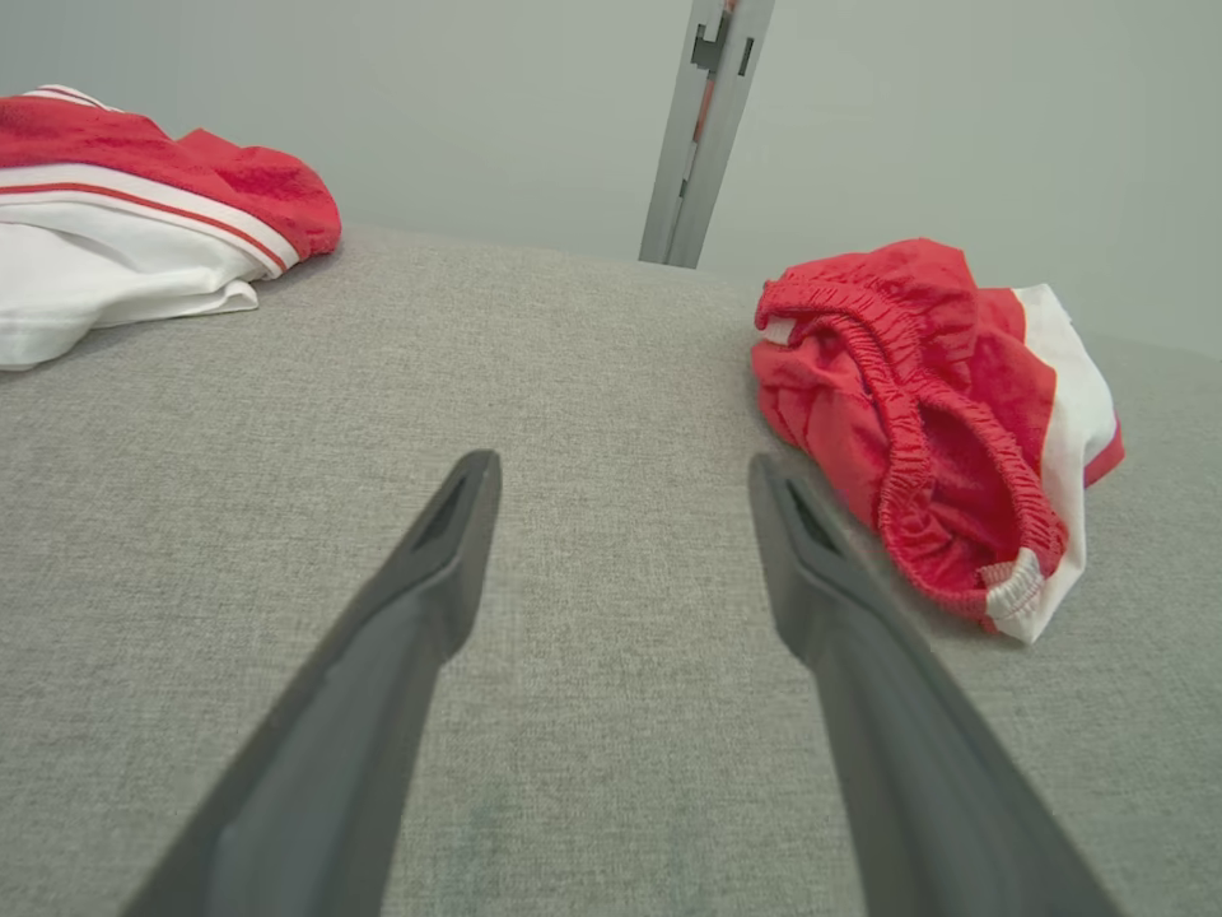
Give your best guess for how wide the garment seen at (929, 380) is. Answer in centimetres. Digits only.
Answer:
15.7
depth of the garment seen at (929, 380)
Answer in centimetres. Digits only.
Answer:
25.7
